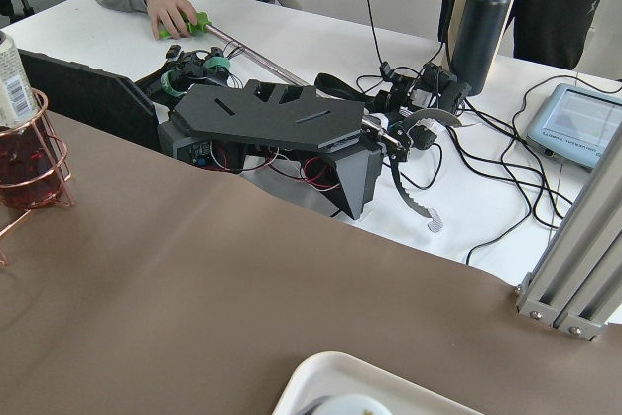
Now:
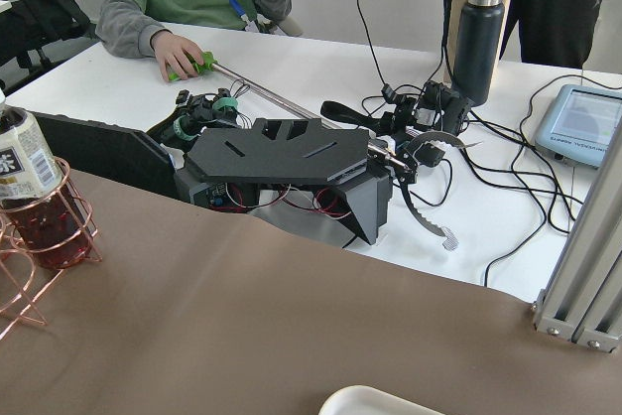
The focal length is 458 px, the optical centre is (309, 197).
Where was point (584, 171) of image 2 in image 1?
[571, 169]
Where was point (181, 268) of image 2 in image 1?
[157, 221]
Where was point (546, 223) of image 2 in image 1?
[530, 216]
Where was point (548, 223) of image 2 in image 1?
[532, 216]
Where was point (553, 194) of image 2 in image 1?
[539, 188]
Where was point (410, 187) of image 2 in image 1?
[400, 165]
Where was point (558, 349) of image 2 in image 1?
[538, 333]
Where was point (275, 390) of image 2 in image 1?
[247, 351]
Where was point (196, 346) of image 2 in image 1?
[168, 301]
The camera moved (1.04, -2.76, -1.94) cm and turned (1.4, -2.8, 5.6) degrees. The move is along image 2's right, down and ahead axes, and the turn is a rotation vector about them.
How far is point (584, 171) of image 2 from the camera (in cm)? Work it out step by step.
In image 1: (571, 169)
Lens distortion: small
With the camera's turn undone = (571, 169) rotated by (-1.4, 2.8, -5.6) degrees = (597, 152)
Disparity in y = 152 - 171 = -19 px
Pixels from centre = 152 - 197 = -45 px
Depth = (focal length × move down - pixels from centre × move ahead) / disparity = (458 × (-2.76) - (-45) × (-1.94)) / (-19) = (-1264.08 - 87.3) / (-19) = -1351.38 / (-19) = 71.1 cm
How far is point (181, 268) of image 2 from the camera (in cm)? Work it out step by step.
In image 1: (157, 221)
Lens distortion: small
With the camera's turn undone = (157, 221) rotated by (-1.4, 2.8, -5.6) degrees = (185, 245)
Disparity in y = 245 - 268 = -23 px
Pixels from centre = 245 - 197 = 48 px
Depth = (focal length × move down - pixels from centre × move ahead) / disparity = (458 × (-2.76) - 48 × (-1.94)) / (-23) = (-1264.08 - (-93.12)) / (-23) = -1170.96 / (-23) = 50.9 cm
